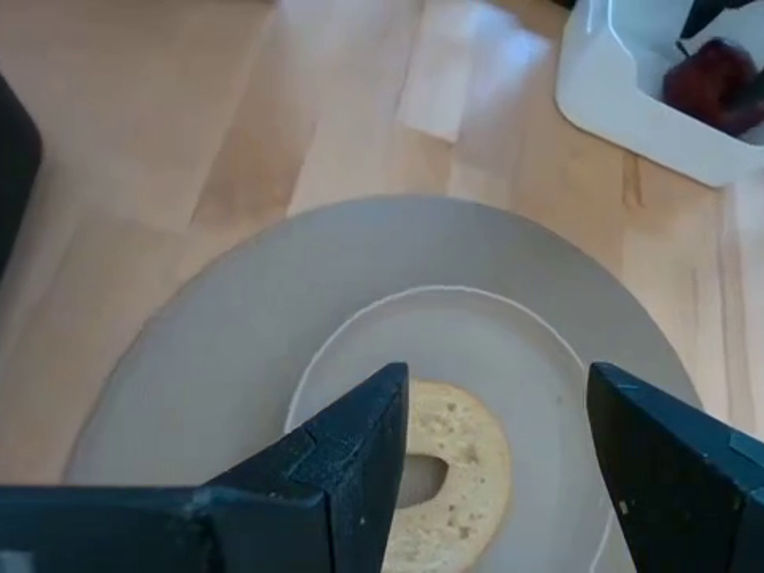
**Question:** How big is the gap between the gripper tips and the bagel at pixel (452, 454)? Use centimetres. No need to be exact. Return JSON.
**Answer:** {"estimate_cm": 17}

